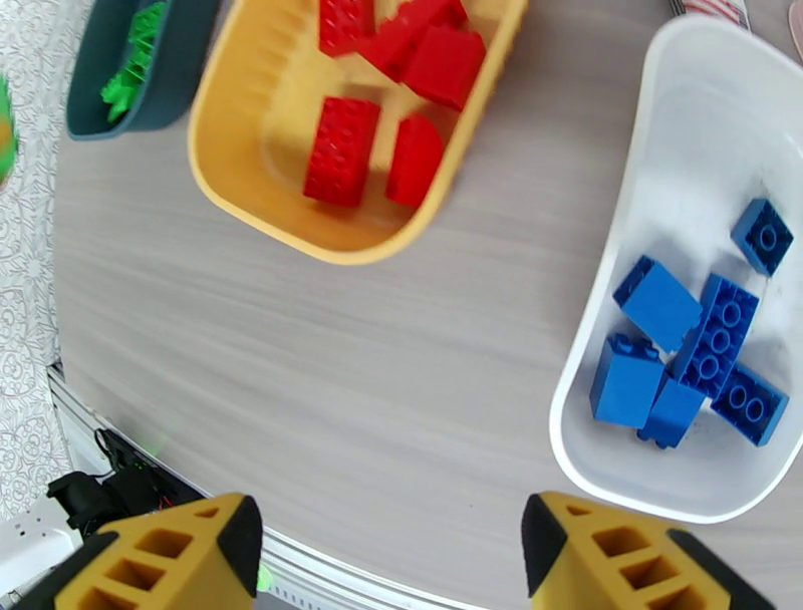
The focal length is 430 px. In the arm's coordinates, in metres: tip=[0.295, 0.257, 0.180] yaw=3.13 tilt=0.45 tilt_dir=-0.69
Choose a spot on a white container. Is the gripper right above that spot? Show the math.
White container: pixel (564, 401)
Where the gripper would land: (505, 340)
Gap right in the picture ≈ 0.036 m
Gap up in the picture ≈ -0.010 m
Picture right, in the arm's axes = (cos(yaw), sin(yaw)) = (cos(3.13), sin(3.13)) = (-1.000, 0.012)
Picture up, in the arm's axes = (-sin(yaw), cos(yaw)) = (-0.012, -1.000)
Move = gap right · picture right + gap up · picture up = 0.036 · (-1.000, 0.012) + (-0.010) · (-0.012, -1.000) = (-0.036, 0.010) m
Goal = tip + move = (0.295, 0.257) + (-0.036, 0.010) = (0.259, 0.267) m
Length of the move = √((-0.036)² + 0.010²) = 0.037 m
Lined up (within 0.02 m)? 0.037 ≥ 0.02, so no
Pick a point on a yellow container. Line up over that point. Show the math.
Yellow container: pixel (231, 130)
Where the gripper would land: (505, 340)
Gap right in the picture ≈ -0.171 m
Gap up in the picture ≈ 0.134 m
Picture right, in the arm's axes = (cos(yaw), sin(yaw)) = (cos(3.13), sin(3.13)) = (-1.000, 0.012)
Picture up, in the arm's axes = (-sin(yaw), cos(yaw)) = (-0.012, -1.000)
Move = gap right · picture right + gap up · picture up = -0.171 · (-1.000, 0.012) + 0.134 · (-0.012, -1.000) = (0.169, -0.136) m
Goal = tip + move = (0.295, 0.257) + (0.169, -0.136) = (0.464, 0.121) m
Length of the move = √(0.169² + (-0.136)²) = 0.217 m
Lined up already (within 0.02 m)? 0.217 ≥ 0.02, so no
